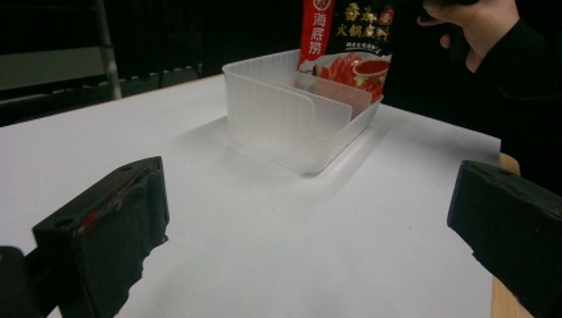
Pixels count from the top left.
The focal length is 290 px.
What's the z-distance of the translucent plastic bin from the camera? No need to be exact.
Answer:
Approximately 12 inches
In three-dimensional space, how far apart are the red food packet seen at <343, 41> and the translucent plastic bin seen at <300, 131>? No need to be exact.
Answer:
Approximately 8 inches
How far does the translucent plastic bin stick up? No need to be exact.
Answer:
Approximately 4 inches
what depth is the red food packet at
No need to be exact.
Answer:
Approximately 17 inches
